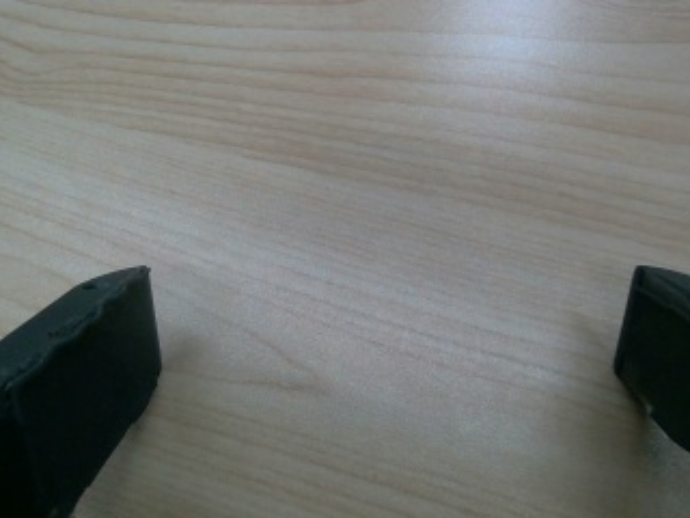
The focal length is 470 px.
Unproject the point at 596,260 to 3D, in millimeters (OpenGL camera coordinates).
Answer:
(58, 0, -108)

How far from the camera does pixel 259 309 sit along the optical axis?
0.342ft

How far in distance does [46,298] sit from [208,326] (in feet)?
0.126

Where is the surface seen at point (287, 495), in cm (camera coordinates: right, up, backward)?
(-1.1, -4.5, -8.8)

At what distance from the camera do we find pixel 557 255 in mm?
109

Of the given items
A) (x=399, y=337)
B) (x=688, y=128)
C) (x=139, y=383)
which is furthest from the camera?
(x=688, y=128)

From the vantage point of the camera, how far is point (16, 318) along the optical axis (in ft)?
0.344

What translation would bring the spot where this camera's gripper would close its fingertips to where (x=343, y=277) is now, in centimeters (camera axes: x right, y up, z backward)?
(-1.0, 0.2, 0.5)

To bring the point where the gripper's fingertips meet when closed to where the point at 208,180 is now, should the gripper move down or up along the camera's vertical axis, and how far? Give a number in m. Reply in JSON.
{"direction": "up", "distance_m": 0.026}

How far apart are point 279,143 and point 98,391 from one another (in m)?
0.076

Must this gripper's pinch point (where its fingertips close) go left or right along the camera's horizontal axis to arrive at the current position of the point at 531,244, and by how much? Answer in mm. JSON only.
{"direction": "right", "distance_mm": 34}

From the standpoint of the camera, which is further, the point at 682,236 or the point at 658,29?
the point at 658,29

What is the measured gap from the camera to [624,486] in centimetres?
8.8

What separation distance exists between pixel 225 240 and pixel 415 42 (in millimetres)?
82

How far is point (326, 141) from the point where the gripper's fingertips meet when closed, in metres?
0.042

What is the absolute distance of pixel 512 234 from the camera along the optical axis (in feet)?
0.365

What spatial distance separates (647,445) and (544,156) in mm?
70

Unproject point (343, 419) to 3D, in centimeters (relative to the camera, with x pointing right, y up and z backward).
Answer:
(0.0, -3.2, -9.4)

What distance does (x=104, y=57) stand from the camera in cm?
13.9

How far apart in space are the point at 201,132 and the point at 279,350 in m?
0.064

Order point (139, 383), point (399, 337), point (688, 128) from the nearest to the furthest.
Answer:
point (139, 383), point (399, 337), point (688, 128)

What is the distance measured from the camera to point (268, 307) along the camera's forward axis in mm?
105

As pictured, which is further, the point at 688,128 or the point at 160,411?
the point at 688,128

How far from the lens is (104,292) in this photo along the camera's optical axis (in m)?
0.074

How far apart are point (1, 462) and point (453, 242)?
0.091 m

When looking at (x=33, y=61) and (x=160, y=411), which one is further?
(x=33, y=61)

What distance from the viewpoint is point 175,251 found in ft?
0.364
